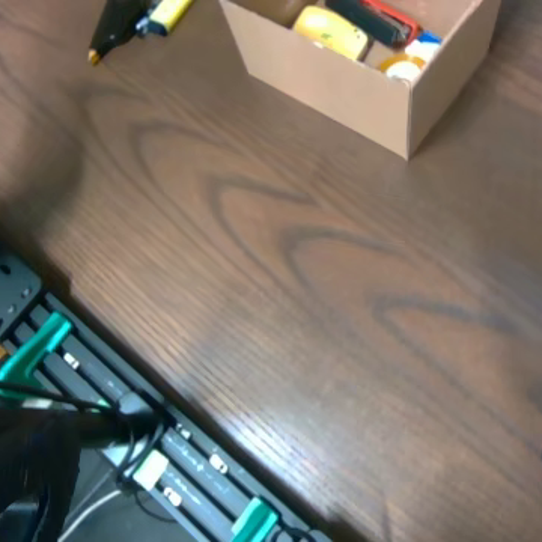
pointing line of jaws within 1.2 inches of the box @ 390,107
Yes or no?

no

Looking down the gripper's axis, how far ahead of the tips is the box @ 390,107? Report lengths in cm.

34.1 centimeters

